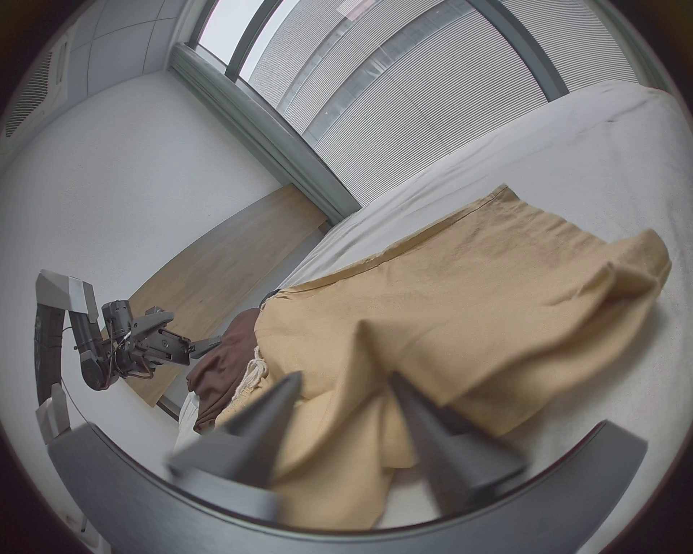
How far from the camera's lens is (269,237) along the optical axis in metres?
1.060

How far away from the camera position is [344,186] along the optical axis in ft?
4.094

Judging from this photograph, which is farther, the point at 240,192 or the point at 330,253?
the point at 240,192

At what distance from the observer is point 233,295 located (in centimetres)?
84.0

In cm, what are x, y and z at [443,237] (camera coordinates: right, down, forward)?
(12.5, -5.2, 22.0)

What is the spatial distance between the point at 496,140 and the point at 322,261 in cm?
72.0

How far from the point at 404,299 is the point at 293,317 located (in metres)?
0.153

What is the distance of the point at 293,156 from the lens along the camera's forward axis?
1.118 m

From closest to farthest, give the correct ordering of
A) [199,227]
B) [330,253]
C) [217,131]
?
[330,253], [199,227], [217,131]

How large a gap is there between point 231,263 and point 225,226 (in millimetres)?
229

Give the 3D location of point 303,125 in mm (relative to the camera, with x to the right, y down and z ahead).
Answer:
(-297, -1056, 1060)

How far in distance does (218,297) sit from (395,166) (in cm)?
117.7

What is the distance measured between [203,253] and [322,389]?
1.004 m

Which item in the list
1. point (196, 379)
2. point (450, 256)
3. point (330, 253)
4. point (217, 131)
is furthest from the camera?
point (217, 131)

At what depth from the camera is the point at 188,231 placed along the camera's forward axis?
822 mm

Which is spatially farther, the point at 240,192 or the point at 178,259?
the point at 240,192

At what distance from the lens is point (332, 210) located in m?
1.333

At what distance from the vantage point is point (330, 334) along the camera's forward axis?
0.174 m

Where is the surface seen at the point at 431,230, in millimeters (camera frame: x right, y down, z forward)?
(120, -66, 242)

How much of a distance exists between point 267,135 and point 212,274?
3.300ft

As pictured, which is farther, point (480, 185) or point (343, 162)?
point (343, 162)

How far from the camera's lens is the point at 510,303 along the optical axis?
0.092m

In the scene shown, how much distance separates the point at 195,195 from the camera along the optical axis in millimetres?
883
